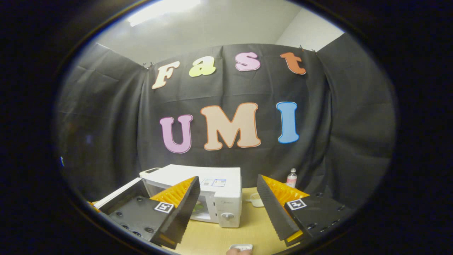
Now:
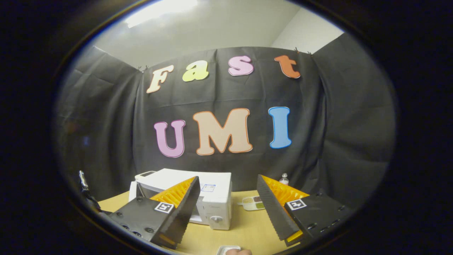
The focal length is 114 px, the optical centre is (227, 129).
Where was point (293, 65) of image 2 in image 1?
[298, 62]
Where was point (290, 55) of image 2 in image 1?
[295, 52]
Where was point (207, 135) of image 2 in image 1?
[216, 129]
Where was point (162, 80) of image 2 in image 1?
[168, 76]
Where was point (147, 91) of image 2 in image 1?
[152, 87]
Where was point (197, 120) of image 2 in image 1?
[205, 114]
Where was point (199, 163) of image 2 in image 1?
[206, 158]
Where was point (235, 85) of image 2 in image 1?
[243, 80]
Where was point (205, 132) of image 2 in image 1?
[213, 127]
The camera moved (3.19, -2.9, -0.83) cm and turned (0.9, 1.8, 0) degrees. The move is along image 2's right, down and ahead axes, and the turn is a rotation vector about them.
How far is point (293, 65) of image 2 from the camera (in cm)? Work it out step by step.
Same point in image 1: (298, 62)
Lens distortion: too large to triangulate
Estimated depth ≈ 69.5 cm
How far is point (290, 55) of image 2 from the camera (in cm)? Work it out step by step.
Same point in image 1: (295, 52)
Lens distortion: too large to triangulate
Estimated depth ≈ 70.0 cm
